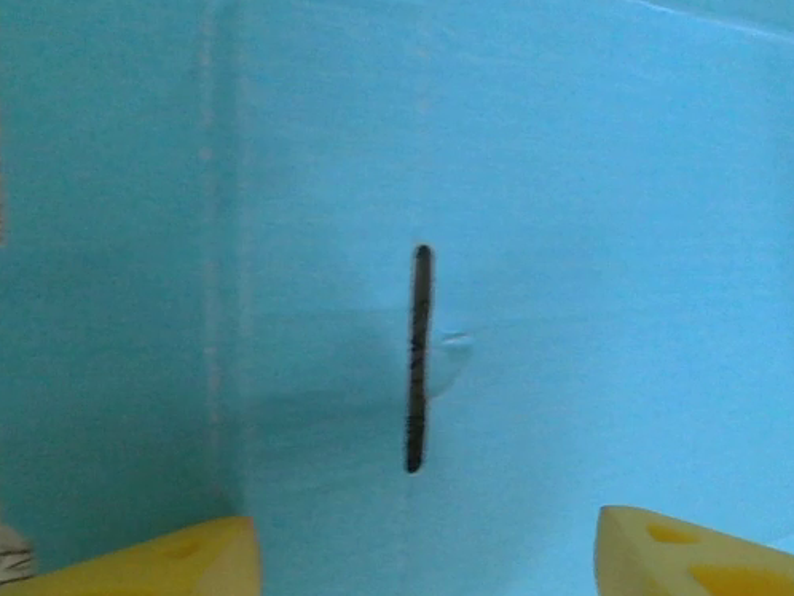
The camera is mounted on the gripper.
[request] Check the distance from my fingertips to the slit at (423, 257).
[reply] It measures 4.7 cm.
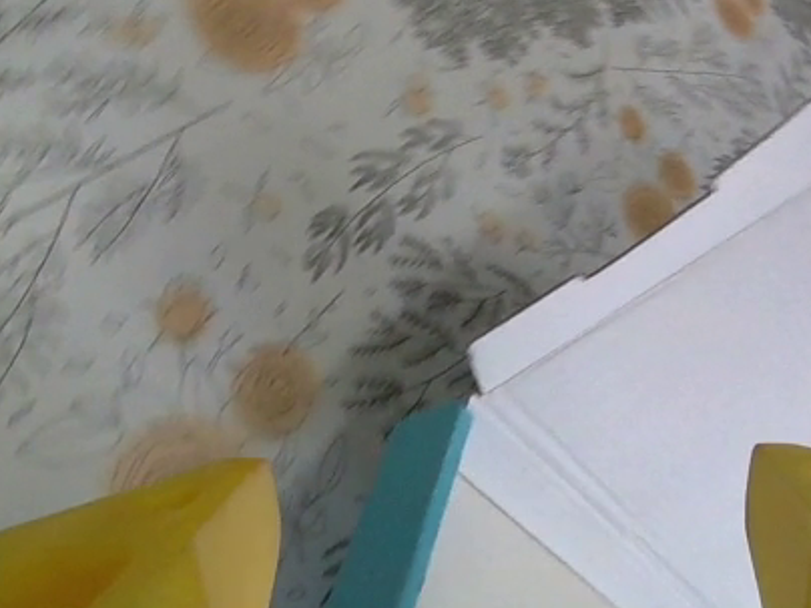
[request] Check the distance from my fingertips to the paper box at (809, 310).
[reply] It measures 14.7 cm.
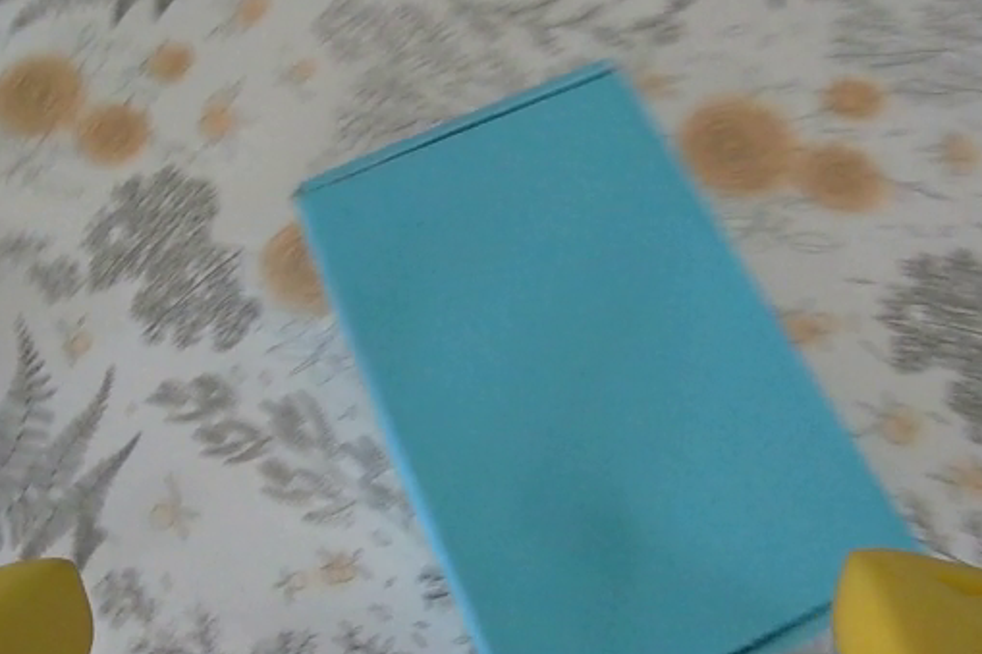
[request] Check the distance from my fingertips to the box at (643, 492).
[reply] It measures 14.9 cm.
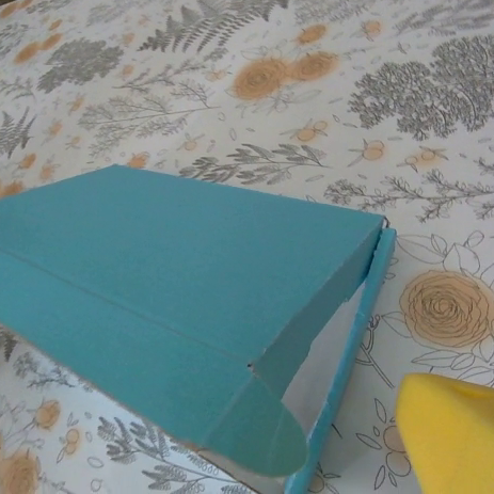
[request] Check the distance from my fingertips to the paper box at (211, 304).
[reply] It measures 4.7 cm.
